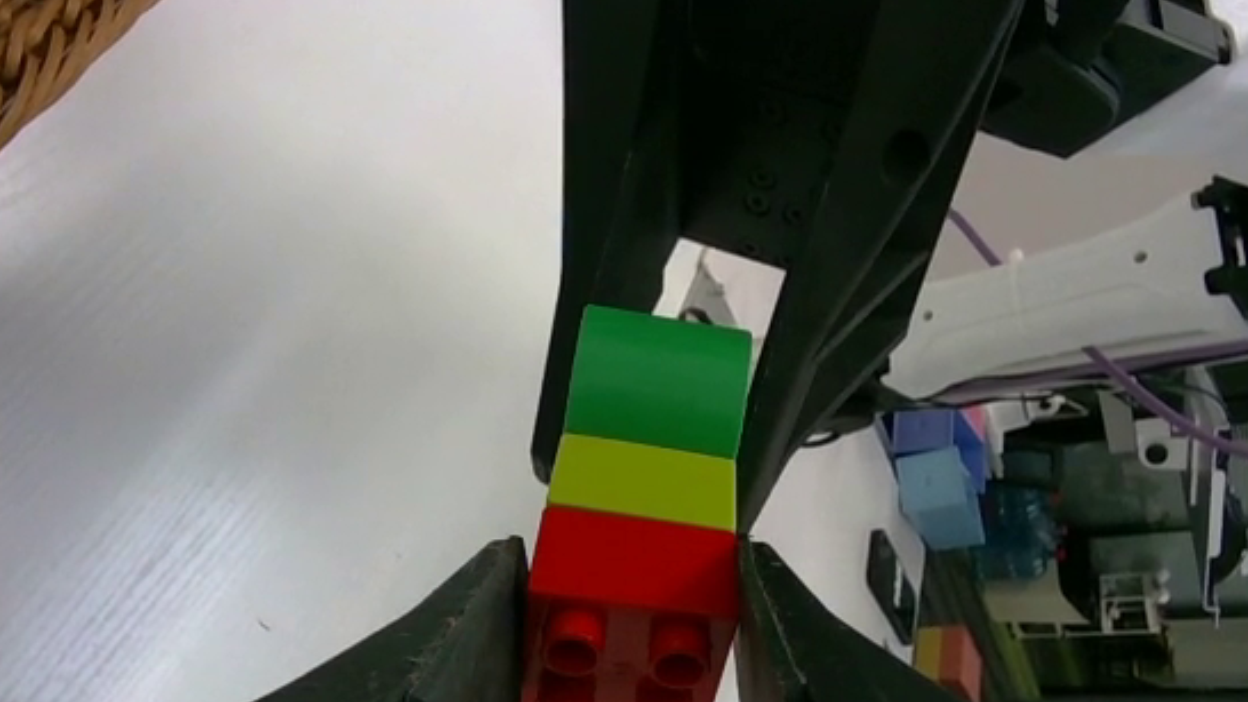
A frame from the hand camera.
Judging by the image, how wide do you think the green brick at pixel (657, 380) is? 0.031 m.
